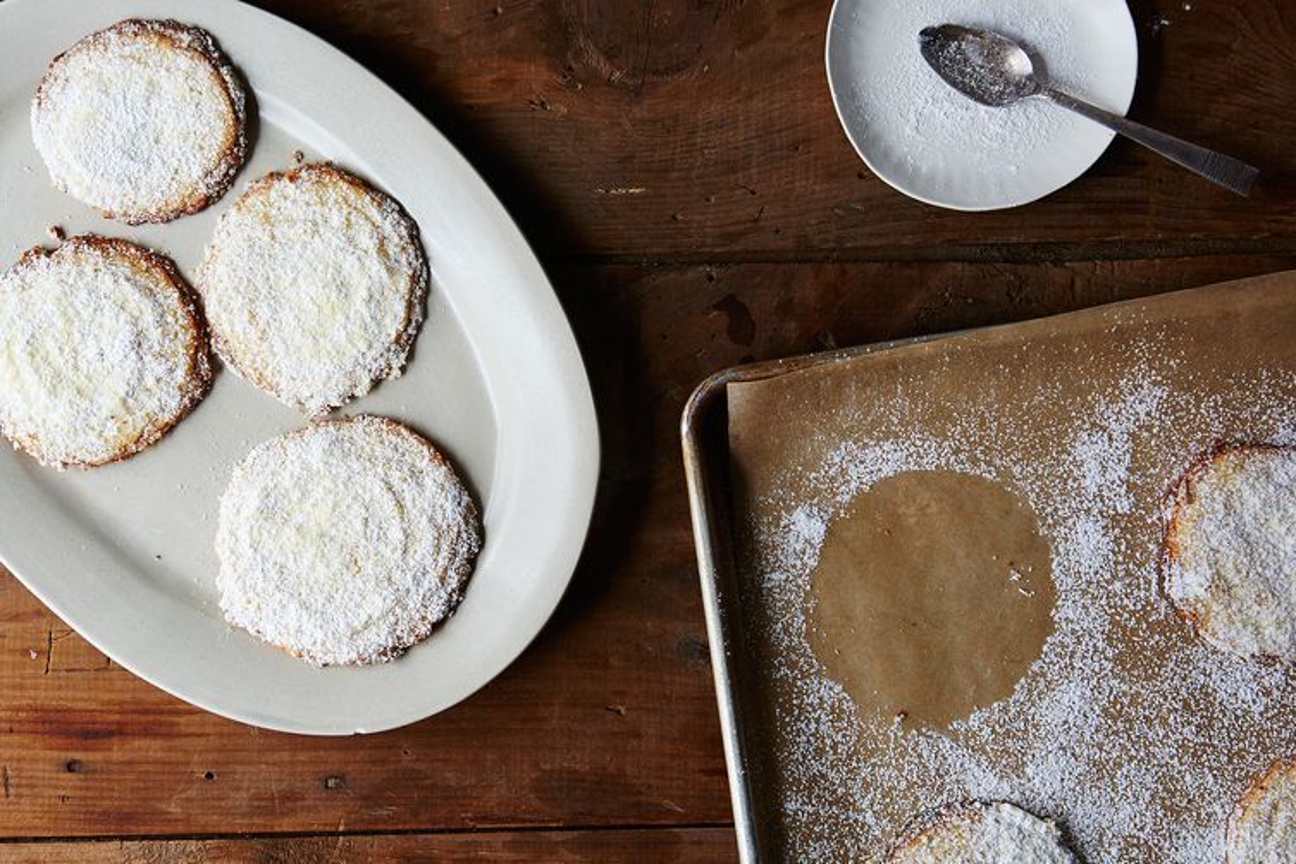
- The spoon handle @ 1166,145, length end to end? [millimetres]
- 90 millimetres
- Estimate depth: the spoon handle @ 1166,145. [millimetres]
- 611 millimetres
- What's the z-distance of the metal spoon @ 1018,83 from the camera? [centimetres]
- 62.2 centimetres
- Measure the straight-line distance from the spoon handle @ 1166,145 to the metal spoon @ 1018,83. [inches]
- 2.4 inches
